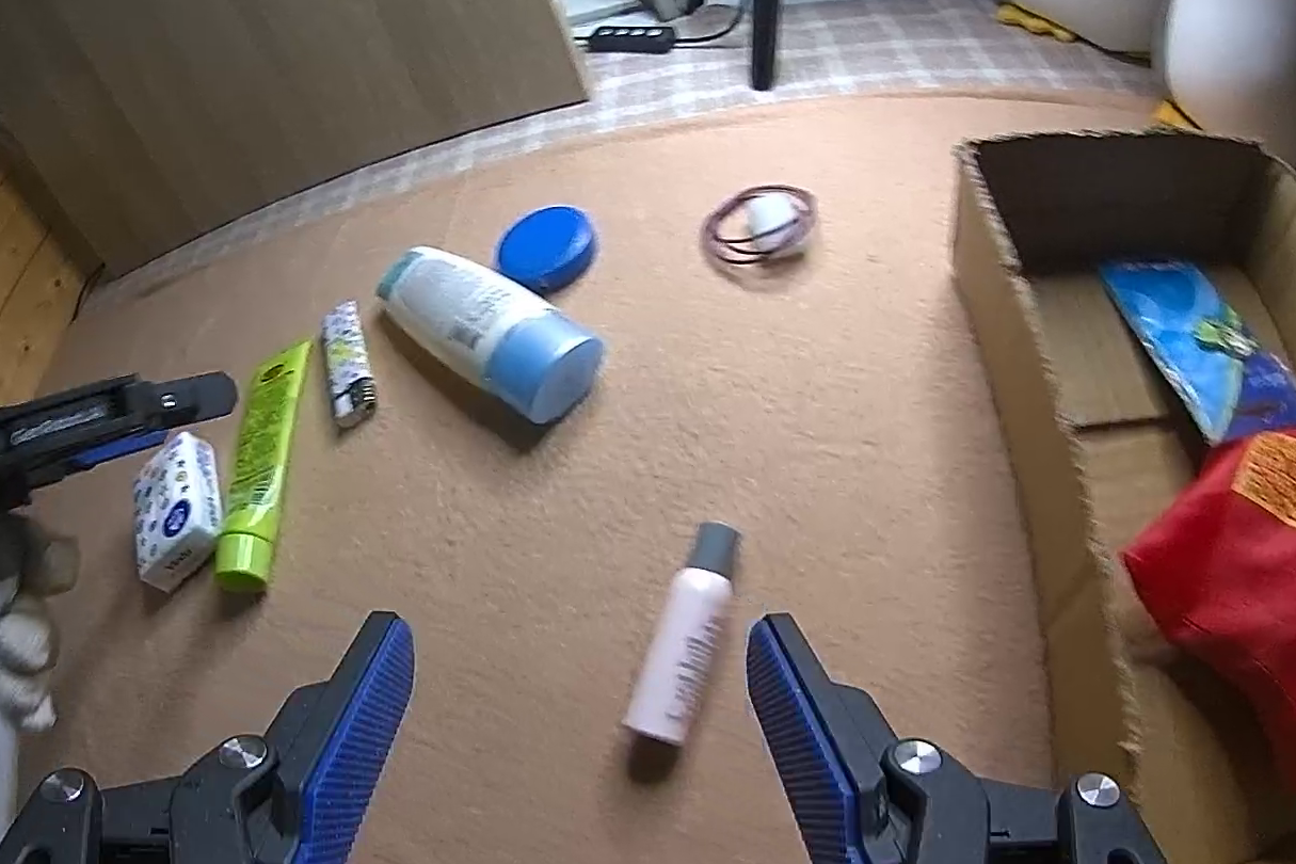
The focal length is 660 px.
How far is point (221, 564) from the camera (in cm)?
26.7
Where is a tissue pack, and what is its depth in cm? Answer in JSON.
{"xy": [177, 507], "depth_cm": 29.7}
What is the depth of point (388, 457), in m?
0.29
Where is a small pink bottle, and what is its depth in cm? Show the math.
Location: (678, 638)
Edges: (658, 622), (720, 643)
Apparent span = √((720 − 658)² + (643 − 622)²) = 65 px
Actual span ≈ 2.0 cm
Distance from the camera = focal length × actual span ÷ apparent span = 660 × 2.0 ÷ 65 = 20.3 cm
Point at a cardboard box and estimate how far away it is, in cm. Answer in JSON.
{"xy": [1044, 399], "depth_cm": 14.6}
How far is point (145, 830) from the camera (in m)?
0.06
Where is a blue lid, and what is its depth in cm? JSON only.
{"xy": [547, 249], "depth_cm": 30.3}
